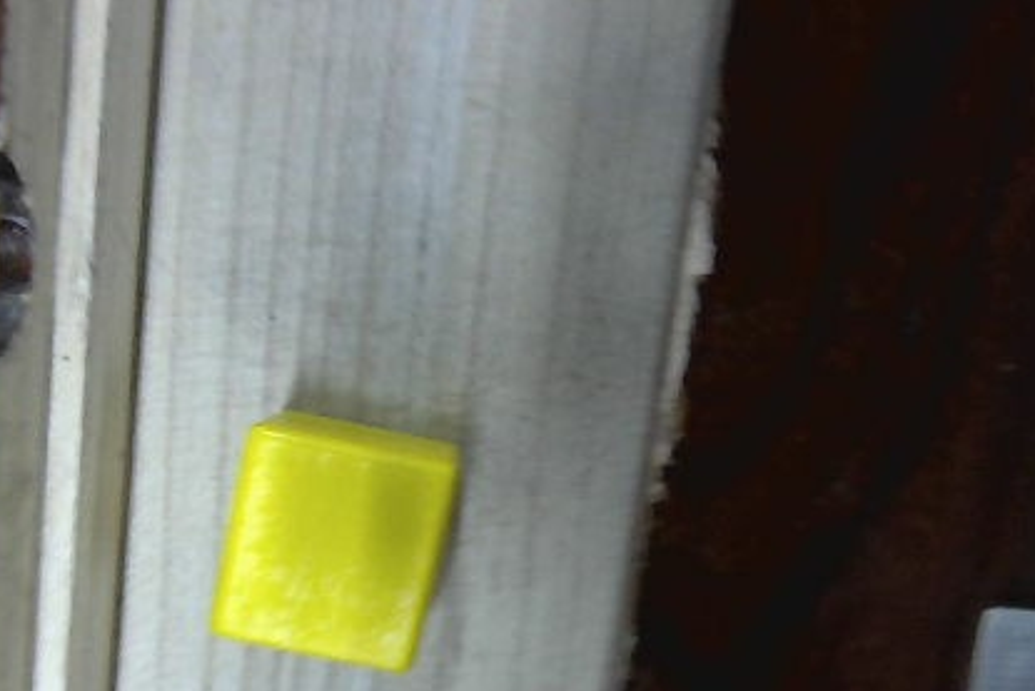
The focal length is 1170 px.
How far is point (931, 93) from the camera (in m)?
0.207
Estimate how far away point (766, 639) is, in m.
0.225
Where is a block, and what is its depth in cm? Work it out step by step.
Pixel: (342, 505)
Endpoints: (312, 655), (359, 426)
Span in pixels = √((359 - 312)² + (655 - 426)²) = 234 px
Real span ≈ 5.4 cm
Depth = focal length · real span / span in pixels = 1170 · 5.4 / 234 = 27.0 cm
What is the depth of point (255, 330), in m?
0.296
